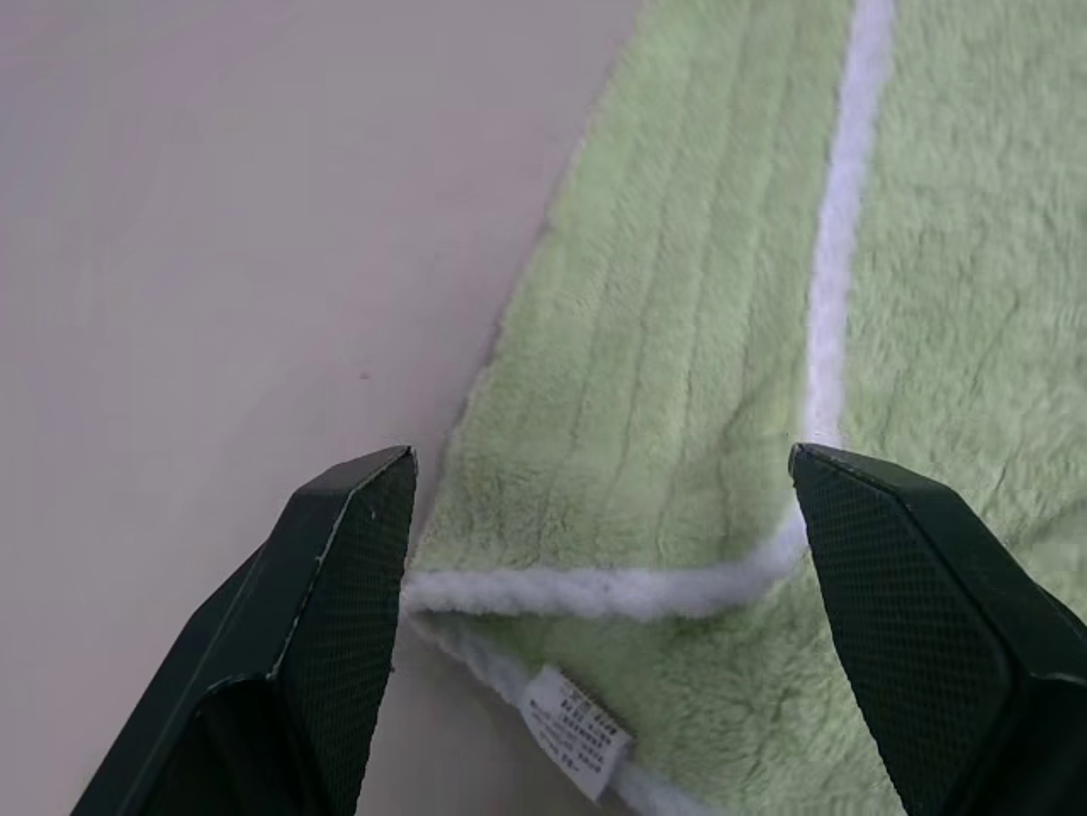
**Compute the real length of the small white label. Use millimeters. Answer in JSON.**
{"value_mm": 20}

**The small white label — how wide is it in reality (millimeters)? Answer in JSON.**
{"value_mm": 13}

